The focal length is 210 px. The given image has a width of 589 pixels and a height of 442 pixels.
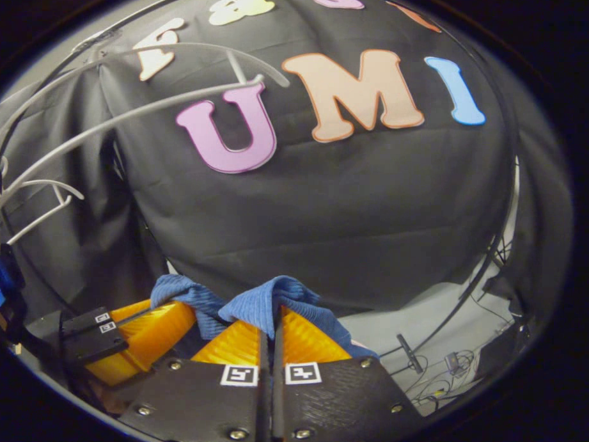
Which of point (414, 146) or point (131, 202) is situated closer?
point (414, 146)

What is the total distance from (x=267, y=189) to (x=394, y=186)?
0.384 m

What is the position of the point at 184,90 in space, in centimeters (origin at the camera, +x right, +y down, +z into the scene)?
(-32.4, -47.3, 44.3)

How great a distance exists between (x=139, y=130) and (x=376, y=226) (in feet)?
2.991

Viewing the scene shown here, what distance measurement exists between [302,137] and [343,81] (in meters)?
0.225

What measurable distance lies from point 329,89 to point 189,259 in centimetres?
82.4

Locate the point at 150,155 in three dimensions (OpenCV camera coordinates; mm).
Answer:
(-499, -271, 557)

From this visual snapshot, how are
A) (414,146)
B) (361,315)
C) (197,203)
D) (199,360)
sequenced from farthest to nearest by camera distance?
(361,315), (197,203), (414,146), (199,360)

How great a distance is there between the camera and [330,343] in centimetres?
8.8

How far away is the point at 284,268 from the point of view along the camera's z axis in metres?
0.724

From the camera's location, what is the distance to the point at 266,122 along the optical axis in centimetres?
49.9

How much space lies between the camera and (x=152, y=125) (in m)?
0.501

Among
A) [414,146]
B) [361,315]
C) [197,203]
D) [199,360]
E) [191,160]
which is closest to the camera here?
[199,360]

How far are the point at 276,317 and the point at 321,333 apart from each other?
3.3 centimetres

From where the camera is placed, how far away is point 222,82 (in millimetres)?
436

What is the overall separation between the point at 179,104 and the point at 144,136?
0.194 m

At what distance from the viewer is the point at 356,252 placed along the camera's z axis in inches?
26.57

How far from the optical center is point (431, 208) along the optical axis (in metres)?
0.565

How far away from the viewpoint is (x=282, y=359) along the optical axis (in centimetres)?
7.4

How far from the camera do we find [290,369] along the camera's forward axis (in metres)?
0.061

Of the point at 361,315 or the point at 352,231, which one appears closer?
the point at 352,231

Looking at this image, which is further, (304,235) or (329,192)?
(304,235)

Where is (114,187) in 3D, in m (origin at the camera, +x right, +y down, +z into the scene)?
(-0.653, -0.151, 0.522)
